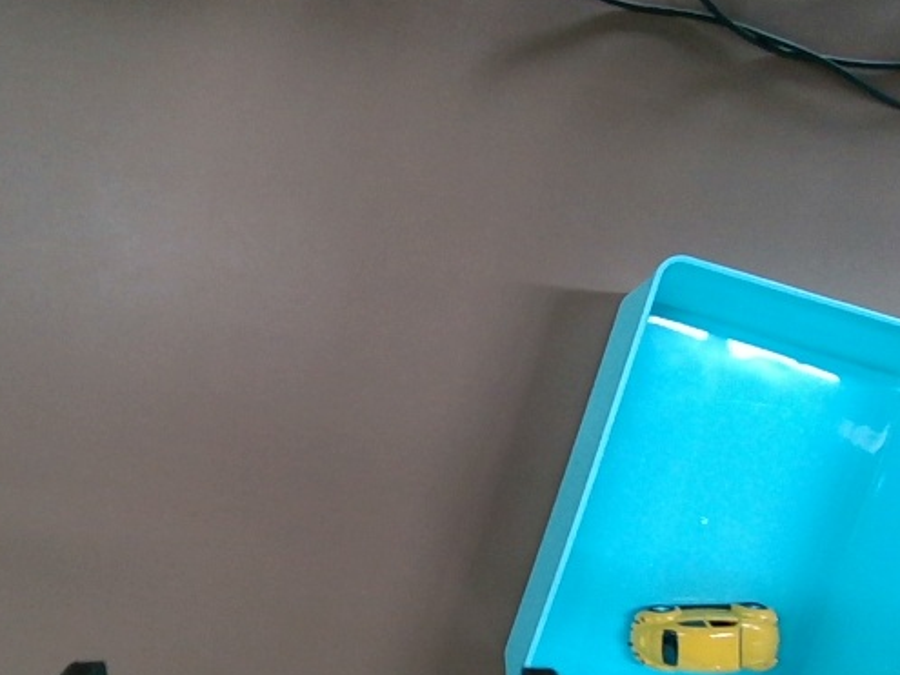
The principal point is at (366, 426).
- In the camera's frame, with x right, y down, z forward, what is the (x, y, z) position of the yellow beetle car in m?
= (0.261, 0.152, 0.504)
